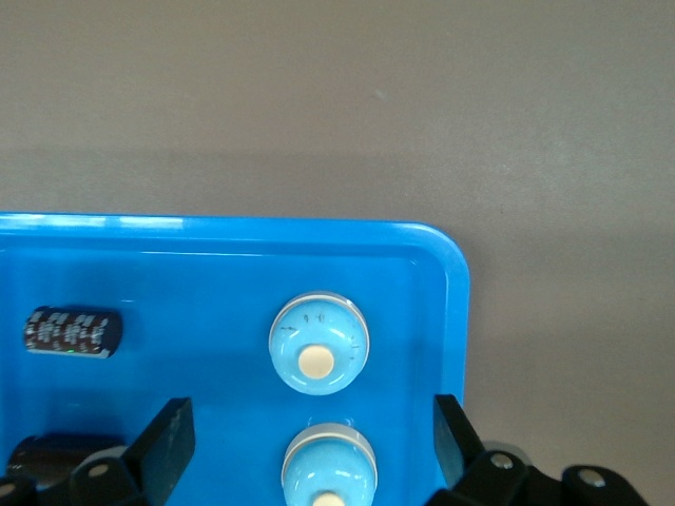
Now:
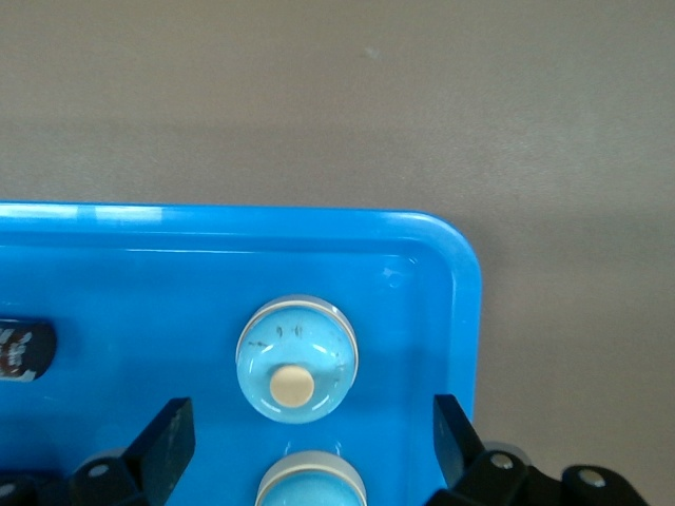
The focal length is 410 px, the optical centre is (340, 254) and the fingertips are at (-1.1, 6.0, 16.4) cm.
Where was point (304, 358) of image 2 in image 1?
[326, 339]
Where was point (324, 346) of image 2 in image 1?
[341, 331]
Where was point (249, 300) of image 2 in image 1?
[280, 295]
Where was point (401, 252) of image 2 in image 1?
[404, 256]
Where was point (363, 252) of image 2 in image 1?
[373, 256]
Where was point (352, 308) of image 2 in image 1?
[365, 302]
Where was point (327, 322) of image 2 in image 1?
[344, 312]
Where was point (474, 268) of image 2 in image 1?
[463, 268]
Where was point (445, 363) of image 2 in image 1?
[440, 350]
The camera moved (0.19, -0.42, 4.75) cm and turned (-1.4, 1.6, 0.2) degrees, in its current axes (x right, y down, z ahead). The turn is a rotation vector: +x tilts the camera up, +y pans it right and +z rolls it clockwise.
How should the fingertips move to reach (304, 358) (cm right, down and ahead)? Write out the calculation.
Match in image 1: (326, 339)
Lens distortion: small
Without the rotation = (326, 339) rotated by (1.4, -1.6, -0.2) degrees = (315, 329)
Shift in y = 329 − 358 = -29 px
Pixels from centre = 329 − 254 = 75 px
Depth = (focal length × move down − pixels from centre × move ahead) ÷ shift = (410 × (-0.42) − 75 × 4.75) ÷ (-29) = (-172.2 − 356.25) ÷ (-29) = -528.45 ÷ (-29) = 18.2 cm
Right of the camera = (x − centre x) × depth ÷ focal length = (304 − 340) × 18.2 ÷ 410 = -1.6 cm
Down from the camera = (y − centre y) × depth ÷ focal length = (358 − 254) × 18.2 ÷ 410 = 4.6 cm
Offset = (right, down, depth) − fingertips = (-1.6, 4.6, 18.2) − (-1.1, 6.0, 16.4) = (-0.5, -1.4, 1.8) cm
Would the fingertips close on that exact spot? no
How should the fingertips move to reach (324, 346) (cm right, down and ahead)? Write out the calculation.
Match in image 1: (341, 331)
Lens distortion: small
Without the rotation = (341, 331) rotated by (1.4, -1.6, -0.2) degrees = (330, 321)
Shift in y = 321 − 346 = -25 px
Pixels from centre = 321 − 254 = 67 px
Depth = (focal length × move down − pixels from centre × move ahead) ÷ shift = (410 × (-0.42) − 67 × 4.75) ÷ (-25) = (-172.2 − 318.25) ÷ (-25) = -490.45 ÷ (-25) = 19.6 cm
Right of the camera = (x − centre x) × depth ÷ focal length = (324 − 340) × 19.6 ÷ 410 = -0.8 cm
Down from the camera = (y − centre y) × depth ÷ focal length = (346 − 254) × 19.6 ÷ 410 = 4.4 cm
Offset = (right, down, depth) − fingertips = (-0.8, 4.4, 19.6) − (-1.1, 6.0, 16.4) = (0.3, -1.6, 3.2) cm
Would the fingertips close on that exact spot? no
